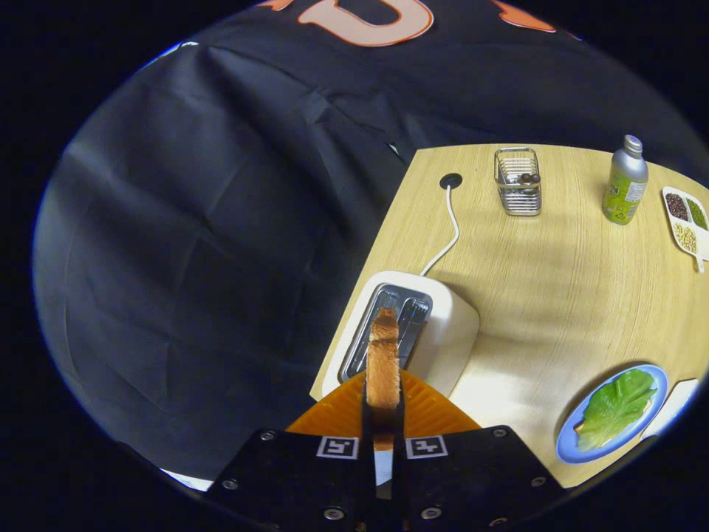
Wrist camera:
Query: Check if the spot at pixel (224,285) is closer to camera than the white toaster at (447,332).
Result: No.
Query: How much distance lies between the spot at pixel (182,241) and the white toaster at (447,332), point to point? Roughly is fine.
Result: 65cm.
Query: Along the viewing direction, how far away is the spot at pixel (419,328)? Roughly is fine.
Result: 24cm.
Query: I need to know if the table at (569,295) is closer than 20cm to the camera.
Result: No.
